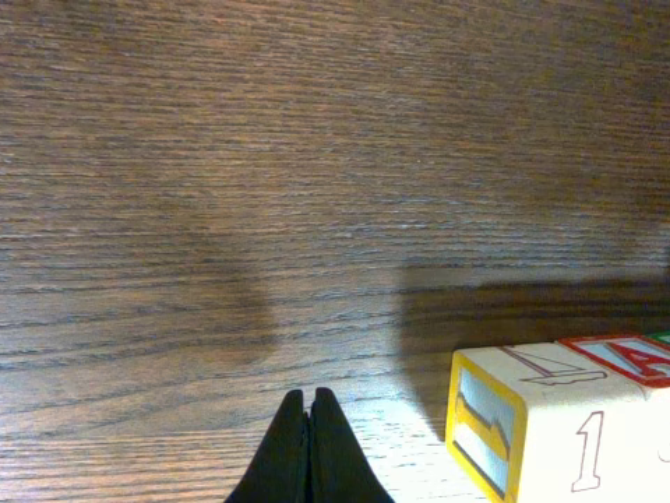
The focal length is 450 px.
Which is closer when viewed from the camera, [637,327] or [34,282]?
[34,282]

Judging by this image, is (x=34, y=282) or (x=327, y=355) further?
(x=327, y=355)

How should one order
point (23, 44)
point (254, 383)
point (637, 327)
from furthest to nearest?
1. point (637, 327)
2. point (254, 383)
3. point (23, 44)

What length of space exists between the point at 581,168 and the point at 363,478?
10.3cm

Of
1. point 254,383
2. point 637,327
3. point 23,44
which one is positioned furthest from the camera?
point 637,327

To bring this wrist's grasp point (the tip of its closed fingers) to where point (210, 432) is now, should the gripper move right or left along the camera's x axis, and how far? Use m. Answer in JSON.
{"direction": "left", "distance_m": 0.025}

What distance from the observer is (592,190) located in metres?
0.126

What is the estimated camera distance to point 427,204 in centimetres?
11.4

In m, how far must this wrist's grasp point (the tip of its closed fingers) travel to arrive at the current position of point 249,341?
0.024

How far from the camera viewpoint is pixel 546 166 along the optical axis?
0.121 m

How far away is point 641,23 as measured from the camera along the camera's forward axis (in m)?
0.121

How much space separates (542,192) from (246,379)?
0.090m

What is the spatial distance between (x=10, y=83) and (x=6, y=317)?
48 millimetres

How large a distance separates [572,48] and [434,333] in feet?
0.265

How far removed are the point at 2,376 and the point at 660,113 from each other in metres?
0.178

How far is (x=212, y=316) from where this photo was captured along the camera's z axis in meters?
0.105

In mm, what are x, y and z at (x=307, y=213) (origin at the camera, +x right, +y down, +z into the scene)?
(-7, -9, 106)

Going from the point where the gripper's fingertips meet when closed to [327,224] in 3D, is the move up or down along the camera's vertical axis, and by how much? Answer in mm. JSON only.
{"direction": "up", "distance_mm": 40}

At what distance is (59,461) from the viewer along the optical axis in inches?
3.98

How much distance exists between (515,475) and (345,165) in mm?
77

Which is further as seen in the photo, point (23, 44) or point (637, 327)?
point (637, 327)

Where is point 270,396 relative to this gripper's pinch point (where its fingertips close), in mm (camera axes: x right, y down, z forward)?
(-11, 2, 17)

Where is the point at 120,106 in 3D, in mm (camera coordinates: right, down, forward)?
(-44, -30, 92)

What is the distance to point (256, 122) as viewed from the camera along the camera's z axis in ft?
0.326

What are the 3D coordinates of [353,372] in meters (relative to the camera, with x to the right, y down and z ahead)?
(0.005, 0.031, 0.117)

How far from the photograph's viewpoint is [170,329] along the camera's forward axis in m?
0.102

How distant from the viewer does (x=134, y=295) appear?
0.099 metres
